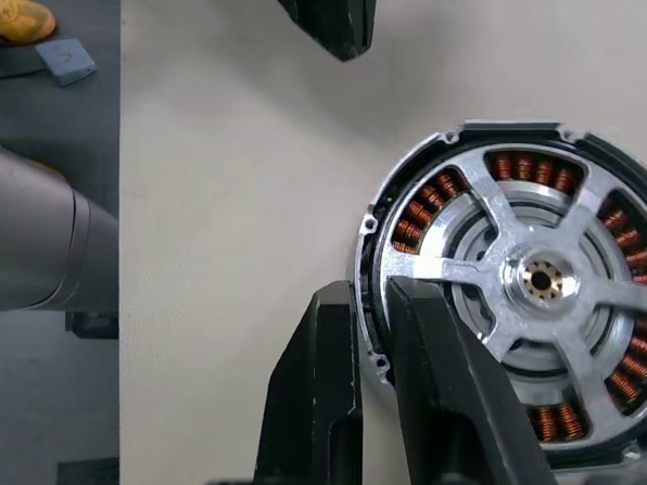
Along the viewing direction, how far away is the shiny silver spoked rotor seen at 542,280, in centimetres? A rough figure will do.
About 11 cm.
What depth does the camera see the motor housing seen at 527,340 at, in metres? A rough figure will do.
About 0.11 m.
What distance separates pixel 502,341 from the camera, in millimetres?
About 106 mm.
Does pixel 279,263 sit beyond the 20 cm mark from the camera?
No.
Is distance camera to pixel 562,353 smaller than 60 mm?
No.
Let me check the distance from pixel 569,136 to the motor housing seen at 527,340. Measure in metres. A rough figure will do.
About 0.06 m.
